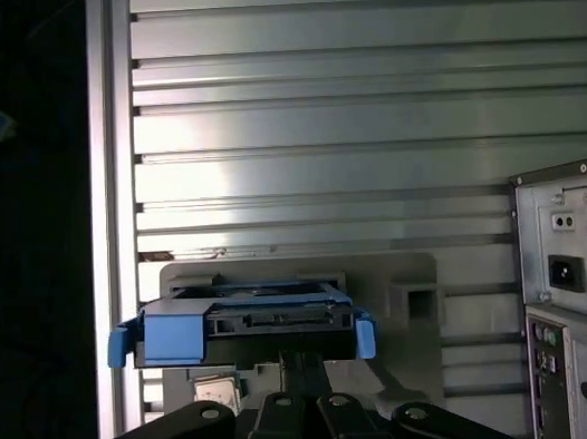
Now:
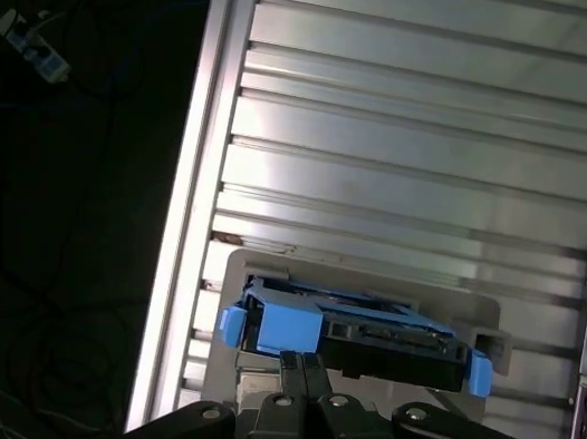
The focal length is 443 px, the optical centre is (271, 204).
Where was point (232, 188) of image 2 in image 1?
[151, 207]
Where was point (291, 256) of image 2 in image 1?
[222, 259]
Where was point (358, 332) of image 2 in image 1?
[243, 324]
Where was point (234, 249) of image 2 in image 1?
[164, 265]
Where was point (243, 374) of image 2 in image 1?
[198, 385]
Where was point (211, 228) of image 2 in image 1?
[137, 251]
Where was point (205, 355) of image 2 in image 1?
[159, 376]
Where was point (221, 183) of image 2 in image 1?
[138, 204]
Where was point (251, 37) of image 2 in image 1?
[134, 55]
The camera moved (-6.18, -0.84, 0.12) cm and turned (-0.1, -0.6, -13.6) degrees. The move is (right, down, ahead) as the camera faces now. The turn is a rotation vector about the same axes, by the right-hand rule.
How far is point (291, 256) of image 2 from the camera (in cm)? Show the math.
Same point in image 1: (222, 259)
Lens distortion: small
Without the rotation = (222, 259) rotated by (0.1, 0.6, 13.6) degrees = (215, 246)
Disparity in x = 215 - 291 = -76 px
Pixels from centre = 215 - 271 = -56 px
Depth = (focal length · move right - pixels from centre · move ahead) / disparity = (443 · (-6.18) - (-56) · 0.12) / (-76) = (-2737.74 - (-6.72)) / (-76) = -2731.02 / (-76) = 35.9 cm
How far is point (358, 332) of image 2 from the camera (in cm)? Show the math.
Same point in image 1: (243, 324)
Lens distortion: small
Without the rotation = (243, 324) rotated by (0.1, 0.6, 13.6) degrees = (220, 314)
Disparity in x = 220 - 358 = -138 px
Pixels from centre = 220 - 271 = -51 px
Depth = (focal length · move right - pixels from centre · move ahead) / disparity = (443 · (-6.18) - (-51) · 0.12) / (-138) = (-2737.74 - (-6.12)) / (-138) = -2731.62 / (-138) = 19.8 cm
